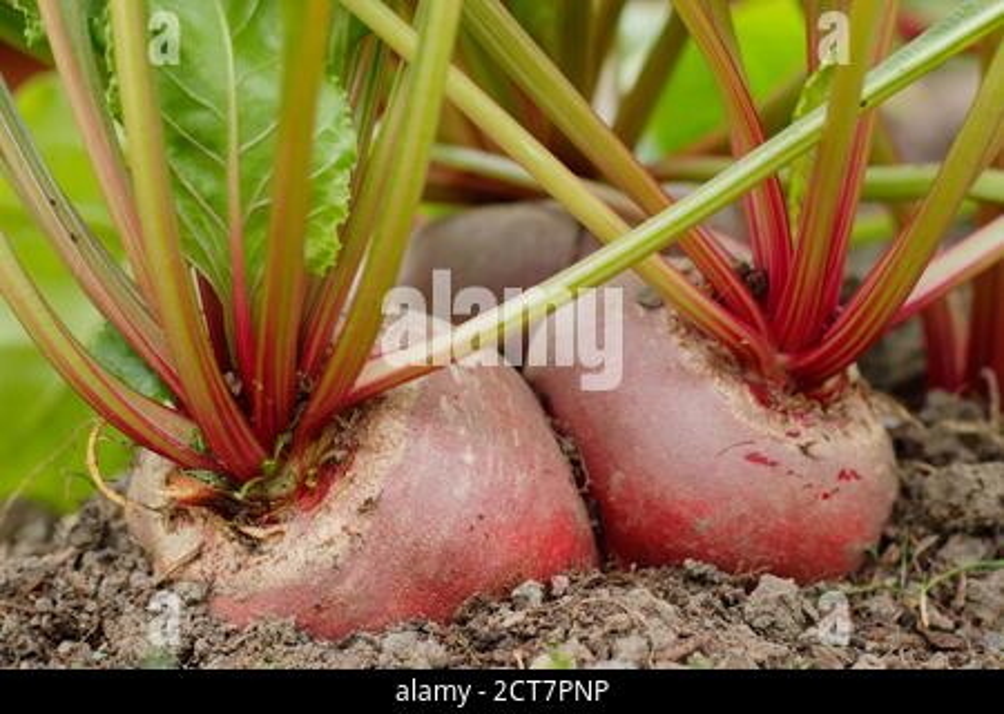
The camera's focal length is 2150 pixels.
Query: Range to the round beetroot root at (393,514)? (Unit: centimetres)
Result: 40.3 centimetres
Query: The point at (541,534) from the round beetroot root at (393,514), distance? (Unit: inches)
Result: 1.2 inches
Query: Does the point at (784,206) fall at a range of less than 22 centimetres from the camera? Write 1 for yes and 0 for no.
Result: 0
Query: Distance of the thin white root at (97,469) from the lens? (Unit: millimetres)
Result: 412 millimetres
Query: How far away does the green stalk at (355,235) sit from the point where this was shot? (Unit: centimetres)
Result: 39.4 centimetres
